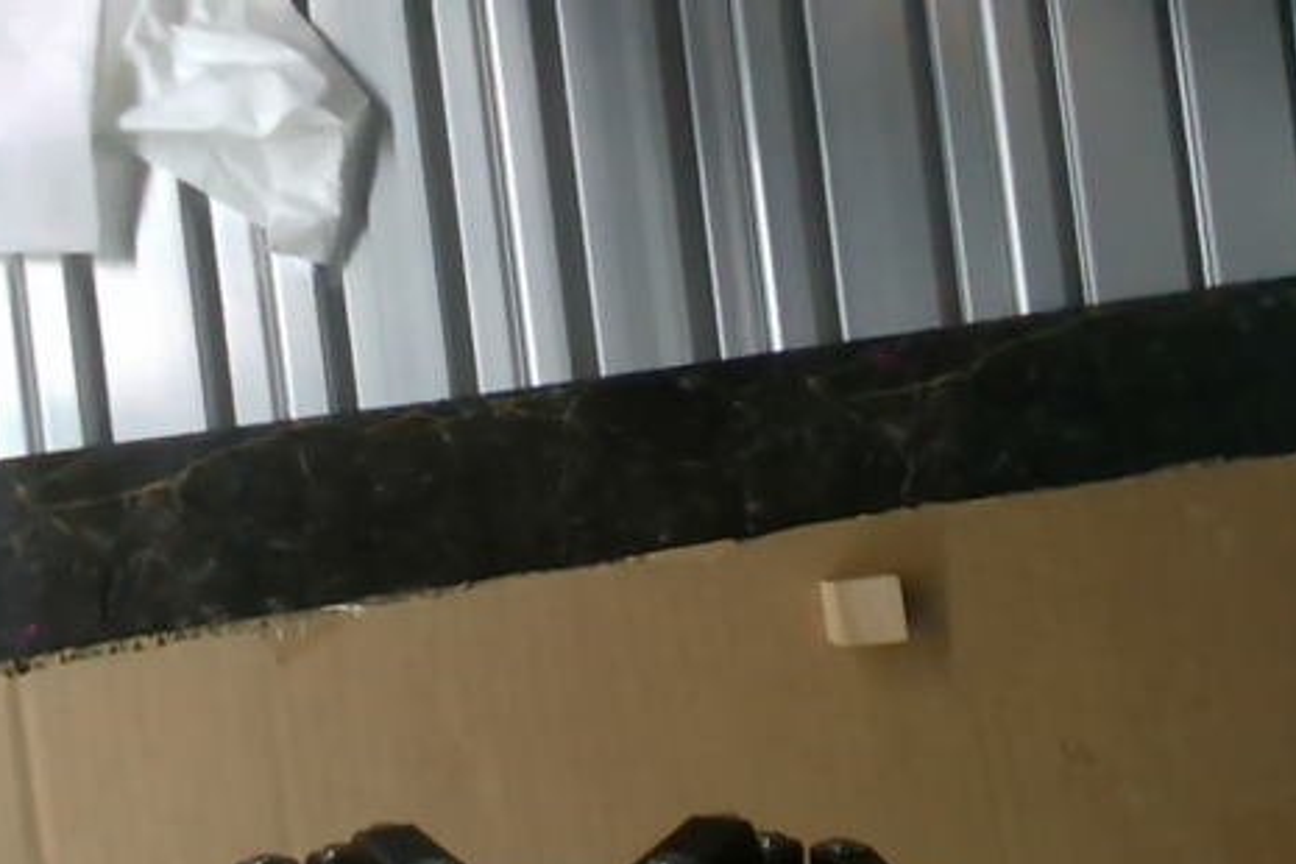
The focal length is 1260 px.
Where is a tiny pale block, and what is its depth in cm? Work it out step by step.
Position in the image: (865, 600)
Edge pixels: (824, 617), (905, 607)
Size in the image = √((905 − 824)² + (617 − 607)²) = 82 px
Physical size ≈ 2.4 cm
Distance = focal length × physical size / size in the image = 1260 × 2.4 / 82 = 36.9 cm
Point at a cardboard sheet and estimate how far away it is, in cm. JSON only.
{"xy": [1113, 756], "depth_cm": 39.5}
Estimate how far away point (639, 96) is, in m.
0.41
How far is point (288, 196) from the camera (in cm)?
40.1
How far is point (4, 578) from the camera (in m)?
0.41
